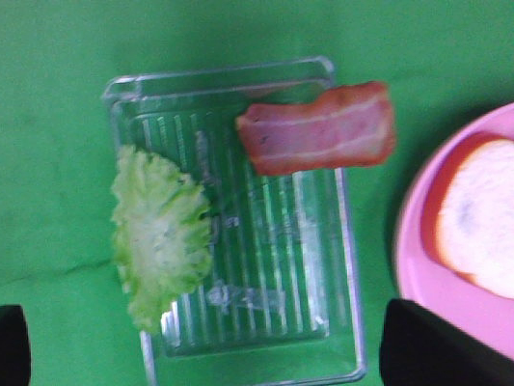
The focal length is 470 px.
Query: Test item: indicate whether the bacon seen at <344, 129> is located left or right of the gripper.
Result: right
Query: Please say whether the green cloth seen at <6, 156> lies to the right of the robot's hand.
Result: no
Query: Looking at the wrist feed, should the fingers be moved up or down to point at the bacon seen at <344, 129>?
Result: up
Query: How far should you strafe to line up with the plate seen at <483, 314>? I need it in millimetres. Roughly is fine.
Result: 200 millimeters to the right
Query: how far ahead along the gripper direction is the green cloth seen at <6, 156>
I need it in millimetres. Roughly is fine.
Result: about 211 millimeters
